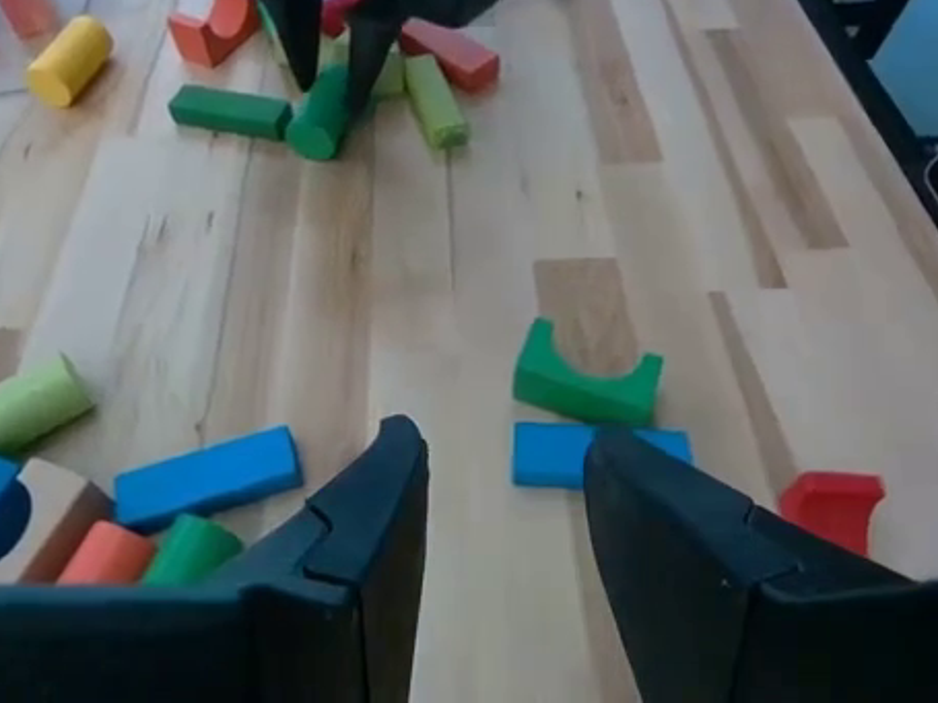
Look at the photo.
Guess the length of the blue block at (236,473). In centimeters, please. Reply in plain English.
Based on the photo, the length of the blue block at (236,473) is estimated at 7.7 cm.
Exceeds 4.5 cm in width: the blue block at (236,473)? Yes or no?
No.
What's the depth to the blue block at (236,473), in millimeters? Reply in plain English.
In camera coordinates, the blue block at (236,473) has a depth of 284 mm.
